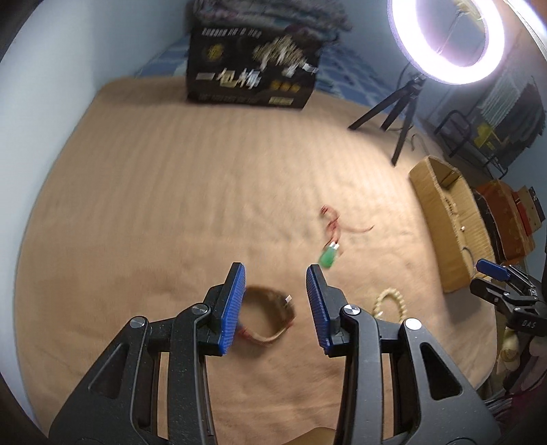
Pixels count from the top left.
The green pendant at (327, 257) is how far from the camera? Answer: 24.1 centimeters
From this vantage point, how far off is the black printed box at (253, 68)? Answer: 30.0 centimeters
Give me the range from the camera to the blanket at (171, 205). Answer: 22.7 centimeters
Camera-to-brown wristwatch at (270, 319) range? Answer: 19.4 centimeters
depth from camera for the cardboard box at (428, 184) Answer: 30.8 centimeters
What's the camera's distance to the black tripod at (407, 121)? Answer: 33.0 centimeters
